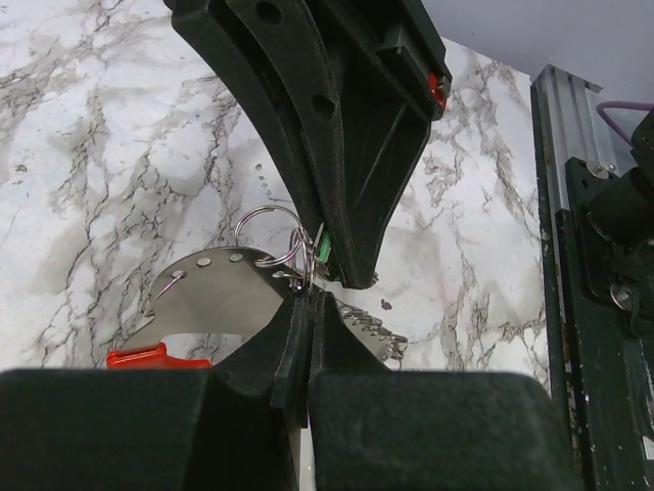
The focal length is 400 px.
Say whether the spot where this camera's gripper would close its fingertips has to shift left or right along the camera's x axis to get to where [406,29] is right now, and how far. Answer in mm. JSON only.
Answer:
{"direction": "right", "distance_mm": 34}

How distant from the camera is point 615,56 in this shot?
56.0 cm

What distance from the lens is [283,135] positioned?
152 millimetres

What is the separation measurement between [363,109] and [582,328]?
0.301 m

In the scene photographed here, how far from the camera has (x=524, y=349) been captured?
31.4 centimetres

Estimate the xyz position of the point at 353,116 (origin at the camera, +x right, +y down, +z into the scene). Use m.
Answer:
(0.009, -0.053, 0.158)

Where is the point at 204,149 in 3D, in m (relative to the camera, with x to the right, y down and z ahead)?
(-0.105, -0.084, 0.333)

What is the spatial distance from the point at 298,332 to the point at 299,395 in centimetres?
6.4

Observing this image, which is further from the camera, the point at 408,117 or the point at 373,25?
the point at 408,117

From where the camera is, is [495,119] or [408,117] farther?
[495,119]

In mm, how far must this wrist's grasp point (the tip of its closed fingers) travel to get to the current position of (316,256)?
25

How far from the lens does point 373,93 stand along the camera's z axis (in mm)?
157

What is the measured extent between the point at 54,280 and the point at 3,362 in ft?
0.170

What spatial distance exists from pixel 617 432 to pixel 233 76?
35.7 cm

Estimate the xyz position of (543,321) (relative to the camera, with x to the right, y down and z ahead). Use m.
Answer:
(0.179, 0.060, 0.335)

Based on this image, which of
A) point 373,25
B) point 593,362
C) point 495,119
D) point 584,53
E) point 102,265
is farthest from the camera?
point 584,53

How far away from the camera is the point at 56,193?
0.900 feet

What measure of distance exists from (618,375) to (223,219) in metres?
0.343

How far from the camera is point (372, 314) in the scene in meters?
0.293

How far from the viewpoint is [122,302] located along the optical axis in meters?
0.248

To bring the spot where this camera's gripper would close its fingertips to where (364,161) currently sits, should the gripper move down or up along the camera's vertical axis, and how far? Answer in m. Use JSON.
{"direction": "up", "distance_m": 0.056}

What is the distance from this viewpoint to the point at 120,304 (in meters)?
0.247

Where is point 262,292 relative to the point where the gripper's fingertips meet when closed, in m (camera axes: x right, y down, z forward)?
(-0.025, 0.000, 0.035)

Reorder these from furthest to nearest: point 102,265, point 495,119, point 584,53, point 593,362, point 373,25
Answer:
point 584,53 > point 495,119 > point 593,362 > point 102,265 > point 373,25

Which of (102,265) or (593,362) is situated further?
(593,362)

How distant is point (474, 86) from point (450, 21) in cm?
13.0

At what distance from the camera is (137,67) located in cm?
36.4
